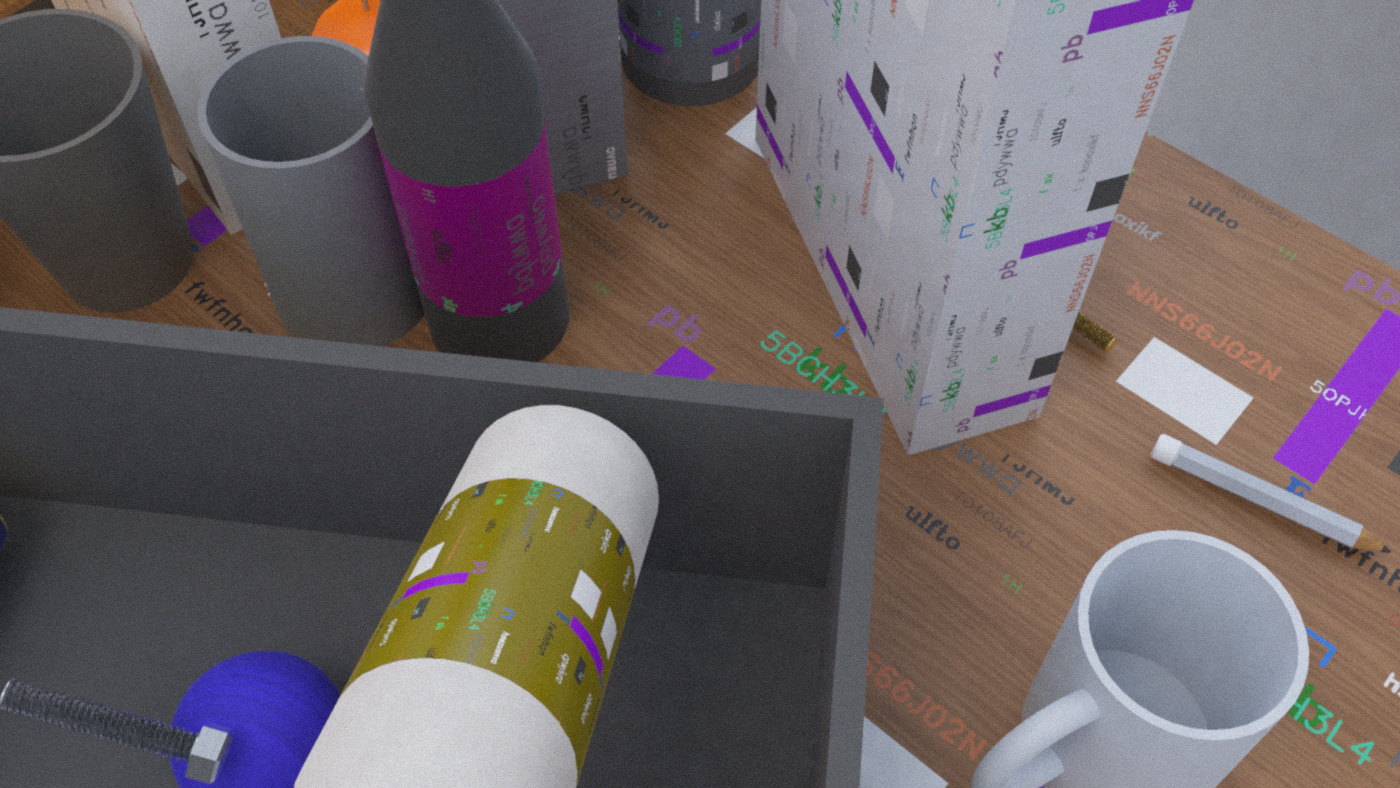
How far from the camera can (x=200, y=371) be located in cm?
44.8

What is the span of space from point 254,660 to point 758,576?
0.18m

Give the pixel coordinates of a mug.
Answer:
[1168,656]

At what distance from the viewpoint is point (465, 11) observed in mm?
442

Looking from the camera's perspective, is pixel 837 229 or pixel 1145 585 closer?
pixel 1145 585

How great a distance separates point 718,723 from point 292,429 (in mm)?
179

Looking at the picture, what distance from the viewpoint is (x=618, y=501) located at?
0.39m

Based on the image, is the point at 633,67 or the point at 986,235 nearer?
the point at 986,235

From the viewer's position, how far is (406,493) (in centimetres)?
50.0

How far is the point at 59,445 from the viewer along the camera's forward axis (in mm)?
503

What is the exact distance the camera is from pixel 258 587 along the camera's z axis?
52.1 centimetres

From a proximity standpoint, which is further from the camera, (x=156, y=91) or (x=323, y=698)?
(x=156, y=91)

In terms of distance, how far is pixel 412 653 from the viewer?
0.32 m

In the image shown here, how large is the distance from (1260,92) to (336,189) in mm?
1361

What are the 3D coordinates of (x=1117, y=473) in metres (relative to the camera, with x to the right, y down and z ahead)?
(0.166, 0.032, 0.552)

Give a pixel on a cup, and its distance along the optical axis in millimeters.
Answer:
(97, 179), 526 millimeters

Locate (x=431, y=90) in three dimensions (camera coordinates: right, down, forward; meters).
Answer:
(-0.087, -0.099, 0.453)

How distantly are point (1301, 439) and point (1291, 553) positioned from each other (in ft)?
0.18

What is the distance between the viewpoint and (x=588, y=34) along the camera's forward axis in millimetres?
564
